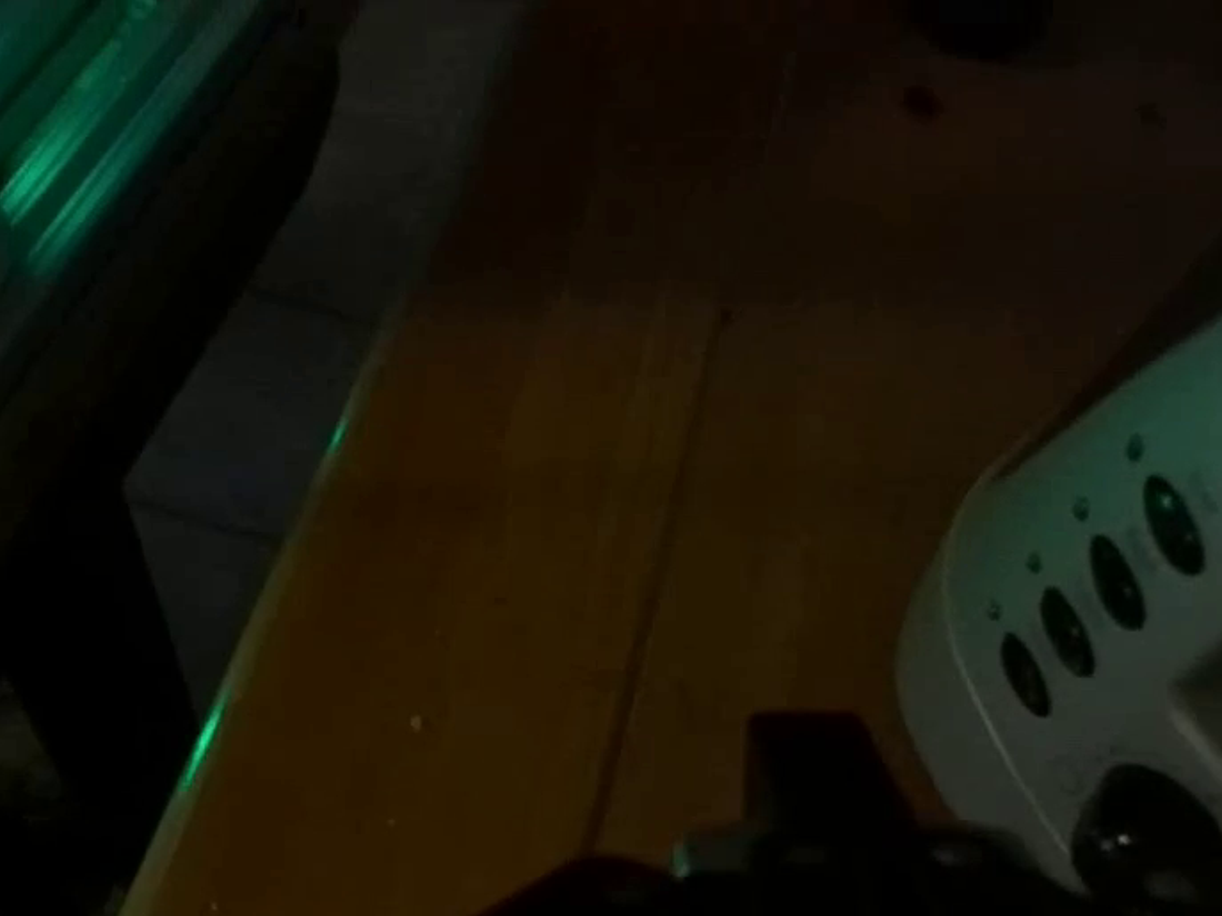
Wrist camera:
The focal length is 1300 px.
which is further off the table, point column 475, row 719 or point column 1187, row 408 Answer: point column 1187, row 408
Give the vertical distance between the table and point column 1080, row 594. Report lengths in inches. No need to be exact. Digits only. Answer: 3
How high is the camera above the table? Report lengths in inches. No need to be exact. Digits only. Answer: 10
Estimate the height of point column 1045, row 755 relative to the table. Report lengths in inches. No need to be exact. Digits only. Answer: 2
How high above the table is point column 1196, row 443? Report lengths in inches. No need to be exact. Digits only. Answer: 4
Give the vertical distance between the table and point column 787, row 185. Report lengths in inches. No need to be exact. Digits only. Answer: 0
